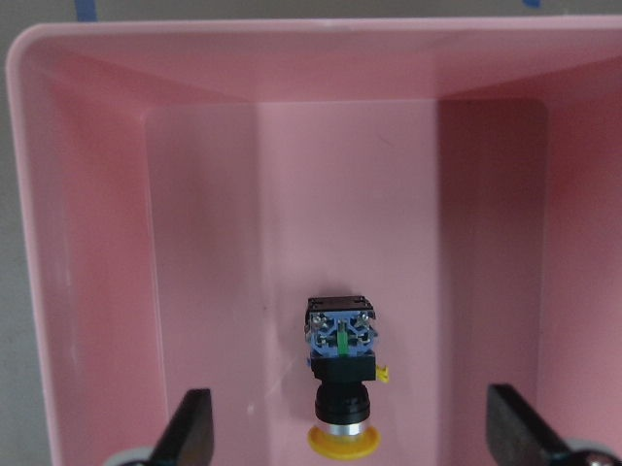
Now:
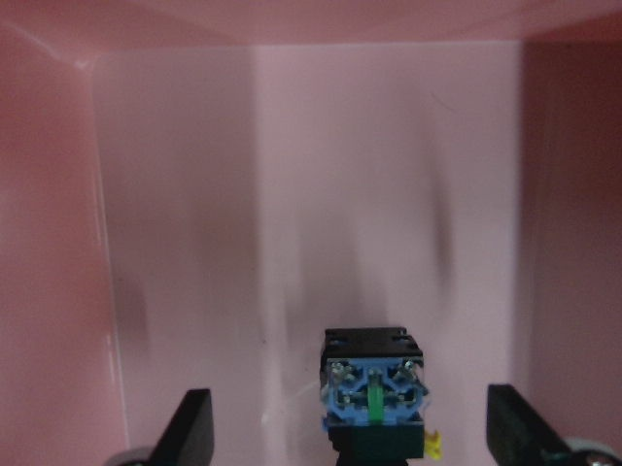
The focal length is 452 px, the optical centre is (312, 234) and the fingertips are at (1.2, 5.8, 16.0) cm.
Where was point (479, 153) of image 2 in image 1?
[410, 175]
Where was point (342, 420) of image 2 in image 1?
[320, 355]
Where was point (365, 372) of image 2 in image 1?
[335, 321]
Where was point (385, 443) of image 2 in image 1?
[349, 369]
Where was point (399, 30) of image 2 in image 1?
[355, 94]
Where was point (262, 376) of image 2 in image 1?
[264, 332]
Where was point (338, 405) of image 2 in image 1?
[317, 344]
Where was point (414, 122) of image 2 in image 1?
[366, 154]
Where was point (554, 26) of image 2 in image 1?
[455, 92]
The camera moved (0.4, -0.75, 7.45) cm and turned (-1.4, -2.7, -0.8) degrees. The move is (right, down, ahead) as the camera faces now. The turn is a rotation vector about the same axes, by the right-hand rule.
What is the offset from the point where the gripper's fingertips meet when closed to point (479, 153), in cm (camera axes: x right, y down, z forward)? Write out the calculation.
In image 1: (410, 175)
Lens distortion: small
Without the rotation = (410, 175) rotated by (1.4, 2.7, 0.8) degrees = (434, 165)
Disparity in x = 434 − 479 = -45 px
Pixels from centre = 434 − 312 = 122 px
Depth = (focal length × move right − pixels from centre × move ahead) / disparity = (452 × 0.4 − 122 × 7.45) / (-45) = (180.8 − 908.9) / (-45) = -728.1 / (-45) = 16.2 cm
Right of the camera = (x − centre x) × depth / focal length = (479 − 312) × 16.2 / 452 = 6.0 cm
Down from the camera = (y − centre y) × depth / focal length = (153 − 234) × 16.2 / 452 = -2.9 cm
From the fingertips = (right, down, depth) − fingertips = (6.0, -2.9, 16.2) − (1.2, 5.8, 16.0) = (4.8, -8.7, 0.2) cm
Between the fingers? no
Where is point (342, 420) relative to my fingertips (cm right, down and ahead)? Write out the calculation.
In image 1: (320, 355)
Lens distortion: small
Without the rotation = (320, 355) rotated by (1.4, 2.7, 0.8) degrees = (340, 344)
Disparity in y = 344 − 420 = -76 px
Pixels from centre = 344 − 234 = 110 px
Depth = (focal length × move down − pixels from centre × move ahead) / disparity = (452 × (-0.75) − 110 × 7.45) / (-76) = (-339 − 819.5) / (-76) = -1158.5 / (-76) = 15.2 cm
Right of the camera = (x − centre x) × depth / focal length = (342 − 312) × 15.2 / 452 = 1.0 cm
Down from the camera = (y − centre y) × depth / focal length = (420 − 234) × 15.2 / 452 = 6.3 cm
From the fingertips = (right, down, depth) − fingertips = (1.0, 6.3, 15.2) − (1.2, 5.8, 16.0) = (-0.2, 0.5, -0.8) cm
Between the fingers? yes
